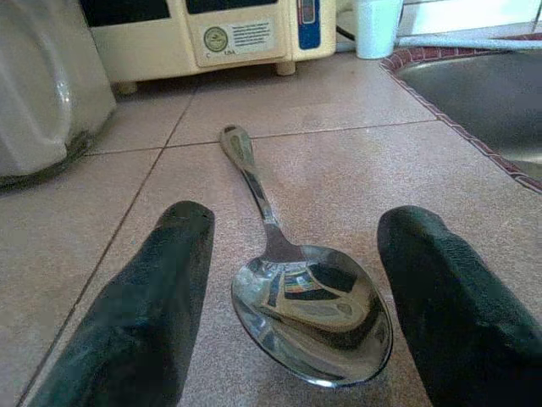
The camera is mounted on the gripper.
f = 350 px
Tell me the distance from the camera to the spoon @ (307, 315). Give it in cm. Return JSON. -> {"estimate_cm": 11}
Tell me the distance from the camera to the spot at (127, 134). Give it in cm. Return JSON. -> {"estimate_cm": 25}
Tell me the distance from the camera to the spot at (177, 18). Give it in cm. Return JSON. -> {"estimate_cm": 27}
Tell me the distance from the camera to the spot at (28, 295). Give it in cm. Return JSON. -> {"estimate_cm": 13}
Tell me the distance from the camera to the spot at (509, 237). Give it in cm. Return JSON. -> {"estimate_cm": 13}
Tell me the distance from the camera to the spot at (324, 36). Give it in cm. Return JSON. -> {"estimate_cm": 28}
